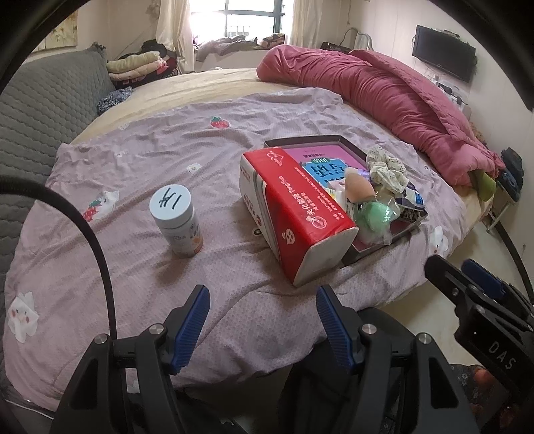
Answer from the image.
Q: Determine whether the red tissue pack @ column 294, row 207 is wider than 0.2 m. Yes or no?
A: No.
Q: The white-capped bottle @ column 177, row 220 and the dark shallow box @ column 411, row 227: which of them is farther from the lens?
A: The dark shallow box.
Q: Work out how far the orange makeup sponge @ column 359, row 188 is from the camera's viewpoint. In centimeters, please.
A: Approx. 25.5 cm.
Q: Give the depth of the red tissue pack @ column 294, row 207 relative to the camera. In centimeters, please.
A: Approx. 21.7 cm.
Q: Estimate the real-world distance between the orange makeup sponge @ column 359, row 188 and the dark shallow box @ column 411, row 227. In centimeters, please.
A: Approx. 14.5 cm.
